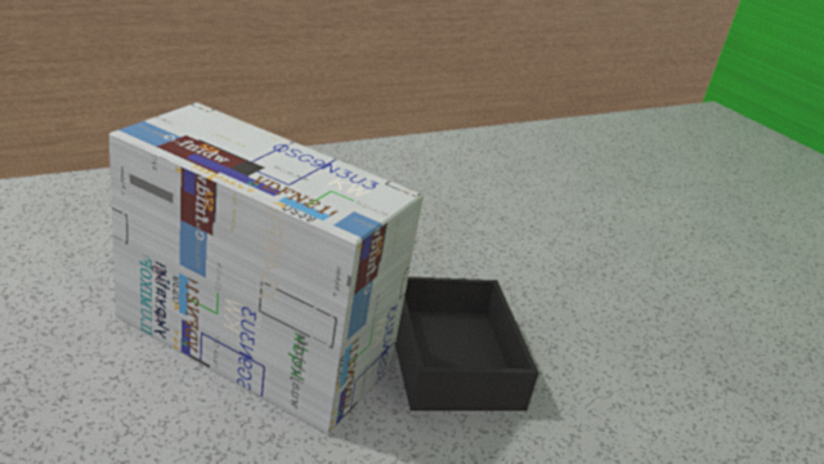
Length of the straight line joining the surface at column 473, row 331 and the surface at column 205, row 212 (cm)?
About 14.3 cm
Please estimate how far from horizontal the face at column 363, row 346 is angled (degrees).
About 90°
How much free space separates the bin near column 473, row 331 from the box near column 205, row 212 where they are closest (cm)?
About 0.5 cm
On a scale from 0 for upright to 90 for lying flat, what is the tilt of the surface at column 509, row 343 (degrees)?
About 0°
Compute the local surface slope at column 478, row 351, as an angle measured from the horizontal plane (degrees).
About 0°
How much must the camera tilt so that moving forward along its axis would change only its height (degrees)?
About 60°
